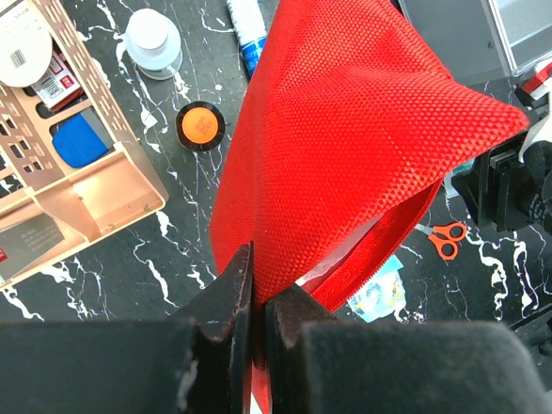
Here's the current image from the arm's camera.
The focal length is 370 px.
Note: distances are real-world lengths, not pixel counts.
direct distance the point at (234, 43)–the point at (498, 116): 13.7 inches.
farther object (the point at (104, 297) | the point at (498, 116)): The point at (104, 297).
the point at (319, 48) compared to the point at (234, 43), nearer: The point at (319, 48).
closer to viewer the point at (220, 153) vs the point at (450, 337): The point at (450, 337).
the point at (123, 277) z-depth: 15.8 inches.
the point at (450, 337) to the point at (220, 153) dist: 14.9 inches.
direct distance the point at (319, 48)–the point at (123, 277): 14.2 inches.
